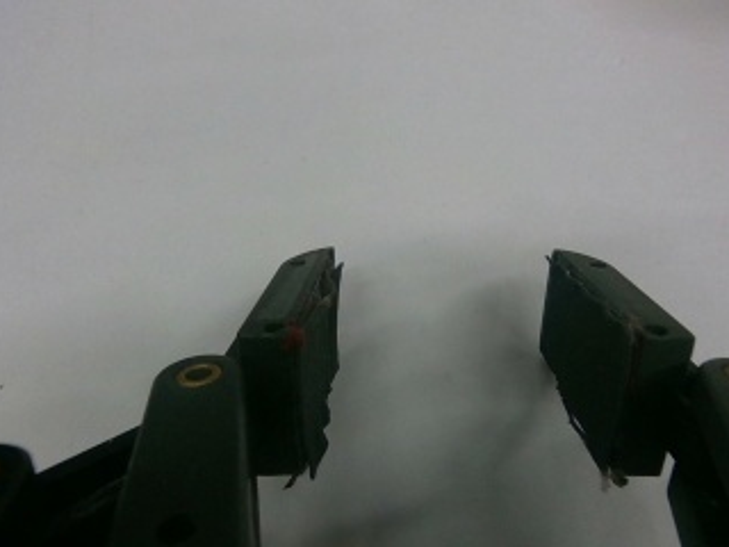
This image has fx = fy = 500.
Operator: Give the depth of the point at <547, 493> relative to the camera.
Robot: around 9.5 centimeters
Operator: Give the depth of the point at <525, 103> relative to the camera.
Robot: around 15.0 centimeters
Operator: Give the depth of the point at <242, 343> relative to the camera.
Robot: around 7.0 centimeters
Operator: Give the depth of the point at <650, 475> relative to the camera.
Robot: around 6.9 centimeters
Operator: Give the depth of the point at <372, 126> relative to the camera.
Robot: around 15.0 centimeters
Operator: Give the depth of the point at <616, 64> relative to the camera.
Robot: around 15.5 centimeters
Operator: Quick check: how far is the point at <616, 64> from the point at <372, 126>?
Robot: around 8.3 centimeters
